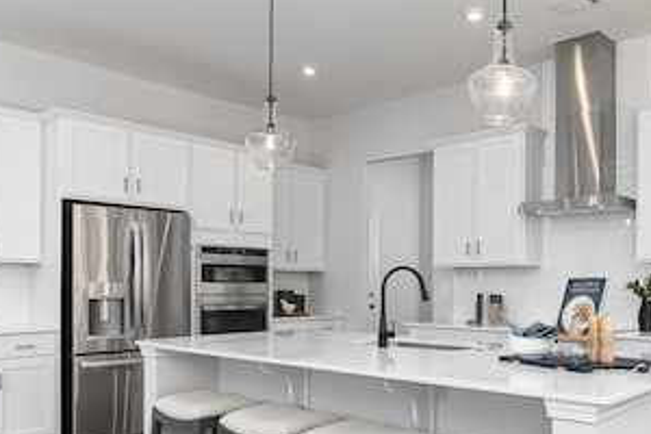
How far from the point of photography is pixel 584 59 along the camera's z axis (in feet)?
15.3

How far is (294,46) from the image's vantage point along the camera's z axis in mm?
5190

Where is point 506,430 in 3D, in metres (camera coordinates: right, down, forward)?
(0.69, 0.81, 2.27)

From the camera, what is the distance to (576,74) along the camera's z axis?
4.69 m

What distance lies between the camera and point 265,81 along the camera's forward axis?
6103 millimetres

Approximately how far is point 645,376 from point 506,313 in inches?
133

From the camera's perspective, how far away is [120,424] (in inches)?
197

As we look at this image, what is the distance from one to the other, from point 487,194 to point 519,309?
1.02 m

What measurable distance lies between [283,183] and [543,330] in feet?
14.9

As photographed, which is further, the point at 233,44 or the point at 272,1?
the point at 233,44

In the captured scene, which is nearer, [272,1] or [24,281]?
[272,1]

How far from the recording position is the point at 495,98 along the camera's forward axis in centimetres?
261

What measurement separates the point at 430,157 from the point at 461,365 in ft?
15.7

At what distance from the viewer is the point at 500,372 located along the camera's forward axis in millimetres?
2144

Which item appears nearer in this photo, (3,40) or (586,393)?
(586,393)

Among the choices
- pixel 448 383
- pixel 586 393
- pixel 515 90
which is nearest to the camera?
pixel 586 393

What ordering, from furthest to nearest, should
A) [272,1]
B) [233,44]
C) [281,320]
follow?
1. [281,320]
2. [233,44]
3. [272,1]

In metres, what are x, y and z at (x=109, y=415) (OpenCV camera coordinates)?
(-1.59, 1.51, 4.97)

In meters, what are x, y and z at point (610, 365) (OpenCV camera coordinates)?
(1.03, 0.54, 2.15)

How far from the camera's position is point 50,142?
5.16m

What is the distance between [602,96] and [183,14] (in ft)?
9.91

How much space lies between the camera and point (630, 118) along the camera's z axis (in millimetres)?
4587

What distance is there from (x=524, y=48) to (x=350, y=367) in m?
3.54
